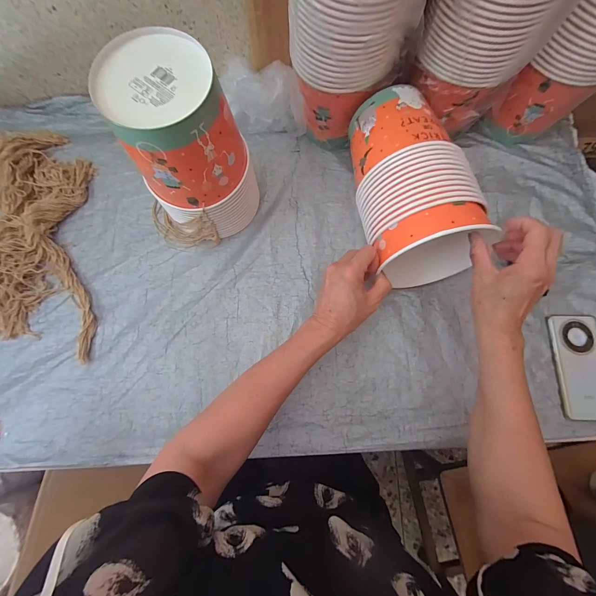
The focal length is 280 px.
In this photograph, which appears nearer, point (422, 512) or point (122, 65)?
point (122, 65)

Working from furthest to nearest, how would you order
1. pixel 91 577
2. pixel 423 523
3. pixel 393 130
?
1. pixel 423 523
2. pixel 393 130
3. pixel 91 577

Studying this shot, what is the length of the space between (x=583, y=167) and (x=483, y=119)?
0.207m

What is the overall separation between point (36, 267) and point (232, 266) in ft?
1.117

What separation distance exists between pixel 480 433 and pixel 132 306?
54.8 centimetres

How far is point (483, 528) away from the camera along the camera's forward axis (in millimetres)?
329

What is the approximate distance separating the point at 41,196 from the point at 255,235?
0.407 meters

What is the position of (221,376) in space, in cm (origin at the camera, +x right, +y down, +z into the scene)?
(-12.5, 13.0, 46.8)

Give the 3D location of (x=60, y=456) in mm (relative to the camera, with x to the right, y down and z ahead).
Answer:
(-359, 240, 429)

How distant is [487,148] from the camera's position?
0.537 metres

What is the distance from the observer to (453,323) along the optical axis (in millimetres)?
476

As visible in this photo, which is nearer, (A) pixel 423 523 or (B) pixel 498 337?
(B) pixel 498 337

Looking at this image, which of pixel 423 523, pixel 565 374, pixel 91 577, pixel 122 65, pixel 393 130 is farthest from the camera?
pixel 423 523

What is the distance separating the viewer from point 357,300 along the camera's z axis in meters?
0.365

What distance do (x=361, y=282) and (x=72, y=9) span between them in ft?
2.147

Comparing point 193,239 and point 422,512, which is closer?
point 193,239

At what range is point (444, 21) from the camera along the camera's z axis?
37.2cm

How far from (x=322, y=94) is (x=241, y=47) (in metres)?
0.214

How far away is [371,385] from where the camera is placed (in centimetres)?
45.5

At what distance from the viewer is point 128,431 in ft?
1.458

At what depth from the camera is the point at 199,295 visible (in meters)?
0.490

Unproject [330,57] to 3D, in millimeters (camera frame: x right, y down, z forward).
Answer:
(42, -311, 368)

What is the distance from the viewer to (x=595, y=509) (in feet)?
1.755
